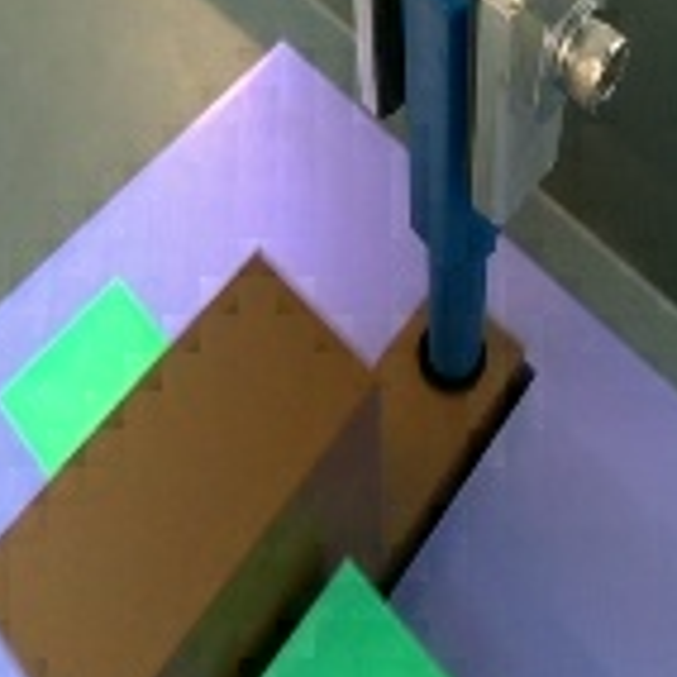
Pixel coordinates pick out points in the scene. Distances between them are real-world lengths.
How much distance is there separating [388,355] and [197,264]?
0.066 m

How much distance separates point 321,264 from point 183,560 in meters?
0.124

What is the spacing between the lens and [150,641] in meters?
0.111

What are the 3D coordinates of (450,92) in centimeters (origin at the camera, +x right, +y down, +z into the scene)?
(2.0, -3.3, 13.0)

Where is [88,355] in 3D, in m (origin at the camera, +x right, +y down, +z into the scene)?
(-0.051, 0.002, 0.159)

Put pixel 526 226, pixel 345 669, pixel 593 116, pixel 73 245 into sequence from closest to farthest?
1. pixel 345 669
2. pixel 73 245
3. pixel 593 116
4. pixel 526 226

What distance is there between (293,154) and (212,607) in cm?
15.6

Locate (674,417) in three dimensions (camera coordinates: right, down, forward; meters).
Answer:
(0.095, 0.017, 0.203)

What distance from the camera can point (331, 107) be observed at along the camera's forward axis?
258 millimetres

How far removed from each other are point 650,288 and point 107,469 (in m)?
0.228

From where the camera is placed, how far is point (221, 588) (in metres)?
0.114

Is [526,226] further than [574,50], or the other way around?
[526,226]

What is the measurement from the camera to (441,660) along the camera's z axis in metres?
0.183

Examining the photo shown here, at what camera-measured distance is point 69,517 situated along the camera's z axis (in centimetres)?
11.9

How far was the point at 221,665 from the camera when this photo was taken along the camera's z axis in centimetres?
12.6

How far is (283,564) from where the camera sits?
0.128 m

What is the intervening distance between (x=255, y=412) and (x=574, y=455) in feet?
0.363

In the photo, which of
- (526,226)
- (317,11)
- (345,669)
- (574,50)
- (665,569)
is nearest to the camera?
(574,50)

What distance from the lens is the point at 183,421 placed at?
0.124m

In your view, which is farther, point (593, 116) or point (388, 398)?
point (593, 116)

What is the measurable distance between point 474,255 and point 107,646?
9.8 centimetres

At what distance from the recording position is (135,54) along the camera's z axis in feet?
1.144

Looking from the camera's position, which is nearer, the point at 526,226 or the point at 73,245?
the point at 73,245
